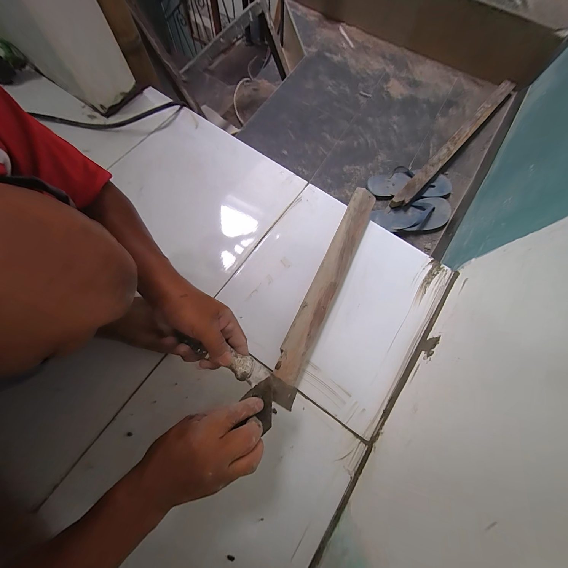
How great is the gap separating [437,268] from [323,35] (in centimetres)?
127.8

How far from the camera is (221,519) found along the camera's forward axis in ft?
1.323

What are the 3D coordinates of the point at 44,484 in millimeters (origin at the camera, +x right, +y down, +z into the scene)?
(-388, 326, 403)

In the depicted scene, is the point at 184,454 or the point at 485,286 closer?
the point at 184,454

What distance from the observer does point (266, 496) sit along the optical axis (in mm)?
413

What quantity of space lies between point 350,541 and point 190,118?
90.8 centimetres

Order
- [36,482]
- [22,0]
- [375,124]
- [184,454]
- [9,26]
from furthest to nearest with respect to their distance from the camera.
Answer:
[375,124] > [9,26] > [22,0] > [36,482] > [184,454]

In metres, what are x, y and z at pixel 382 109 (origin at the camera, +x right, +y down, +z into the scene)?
(0.390, -0.694, 0.989)

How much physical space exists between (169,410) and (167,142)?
619 mm

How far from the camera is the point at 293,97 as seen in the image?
3.414 ft

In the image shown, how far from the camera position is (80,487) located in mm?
403

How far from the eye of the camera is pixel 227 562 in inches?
15.11

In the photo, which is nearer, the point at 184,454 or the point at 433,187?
the point at 184,454

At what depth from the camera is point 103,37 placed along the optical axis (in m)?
0.545

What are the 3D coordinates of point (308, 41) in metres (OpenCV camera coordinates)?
(0.107, -1.062, 1.087)

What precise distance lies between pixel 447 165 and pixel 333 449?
3.273ft

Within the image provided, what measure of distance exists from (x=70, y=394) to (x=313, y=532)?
1.572ft

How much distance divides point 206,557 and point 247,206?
2.112 ft

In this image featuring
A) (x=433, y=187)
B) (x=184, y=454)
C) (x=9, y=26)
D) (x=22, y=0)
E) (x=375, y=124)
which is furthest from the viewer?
(x=375, y=124)

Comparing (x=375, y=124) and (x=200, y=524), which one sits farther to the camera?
(x=375, y=124)

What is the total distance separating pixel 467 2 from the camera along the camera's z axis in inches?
36.83

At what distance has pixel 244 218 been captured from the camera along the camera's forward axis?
1.902 feet

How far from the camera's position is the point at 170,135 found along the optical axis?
2.060 feet
